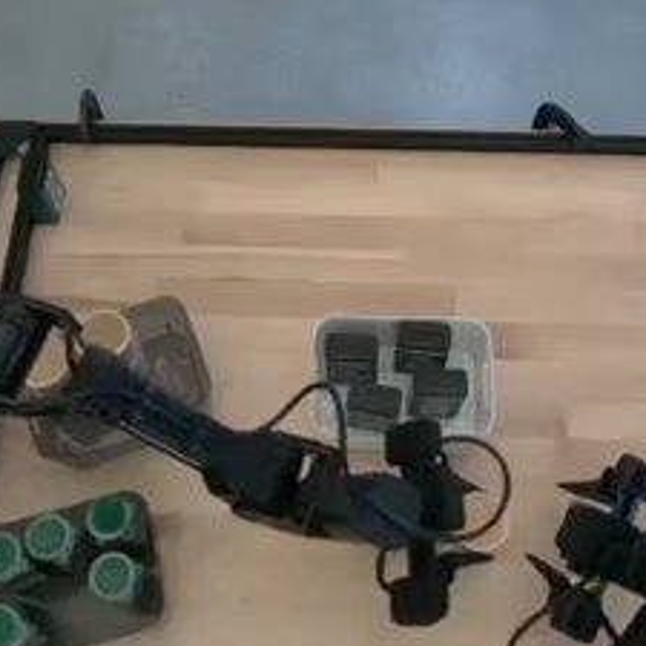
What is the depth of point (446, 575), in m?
0.852
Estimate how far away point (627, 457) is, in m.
0.887
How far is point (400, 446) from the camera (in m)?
0.914
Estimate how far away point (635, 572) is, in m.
0.824
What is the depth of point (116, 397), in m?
0.711
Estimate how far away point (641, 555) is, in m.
0.828
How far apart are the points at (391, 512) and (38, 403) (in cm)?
29.6
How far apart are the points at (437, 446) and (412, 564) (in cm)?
11.3
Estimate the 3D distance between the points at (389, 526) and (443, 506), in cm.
7.2
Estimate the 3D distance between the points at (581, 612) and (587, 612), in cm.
0.8
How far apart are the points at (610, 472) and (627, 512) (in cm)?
4.1
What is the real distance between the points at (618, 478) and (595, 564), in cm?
9.6
